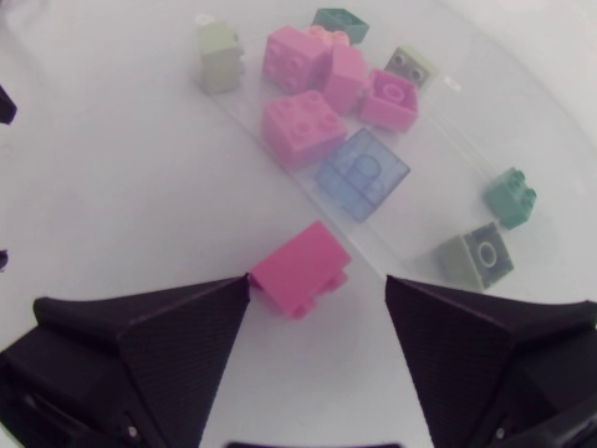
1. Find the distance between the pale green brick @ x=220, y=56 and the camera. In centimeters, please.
I'd say 12.6 cm.
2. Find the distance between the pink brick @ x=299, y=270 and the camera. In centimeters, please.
I'd say 9.4 cm.
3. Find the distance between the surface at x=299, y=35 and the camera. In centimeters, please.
I'd say 13.6 cm.
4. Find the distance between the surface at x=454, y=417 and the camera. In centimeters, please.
I'd say 5.4 cm.
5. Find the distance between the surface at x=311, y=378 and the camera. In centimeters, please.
I'd say 10.8 cm.
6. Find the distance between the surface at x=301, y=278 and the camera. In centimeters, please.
I'd say 9.3 cm.
